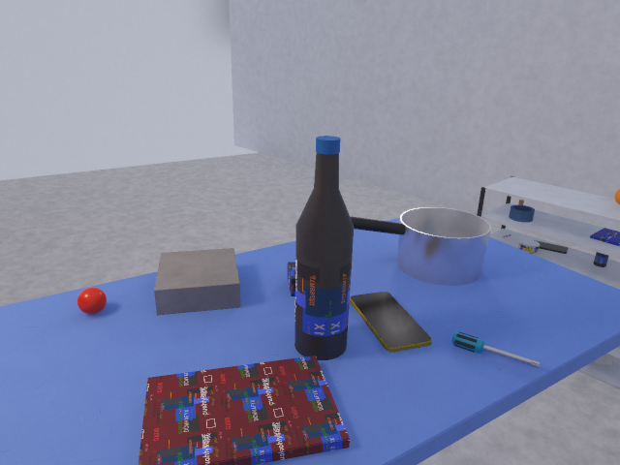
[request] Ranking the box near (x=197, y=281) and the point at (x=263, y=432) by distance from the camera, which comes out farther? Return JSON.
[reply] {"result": "box near (x=197, y=281)"}
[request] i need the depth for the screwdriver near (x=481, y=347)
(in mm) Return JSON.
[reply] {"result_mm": 667}
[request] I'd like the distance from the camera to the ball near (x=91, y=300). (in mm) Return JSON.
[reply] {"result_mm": 728}
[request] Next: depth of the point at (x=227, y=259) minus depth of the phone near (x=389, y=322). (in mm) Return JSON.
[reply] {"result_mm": 110}
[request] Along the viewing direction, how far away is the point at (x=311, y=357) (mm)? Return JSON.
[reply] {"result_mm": 638}
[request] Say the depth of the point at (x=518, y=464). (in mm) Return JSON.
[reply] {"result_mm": 1530}
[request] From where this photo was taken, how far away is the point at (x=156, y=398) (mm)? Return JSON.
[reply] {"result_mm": 560}
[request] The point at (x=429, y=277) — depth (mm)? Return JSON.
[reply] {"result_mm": 870}
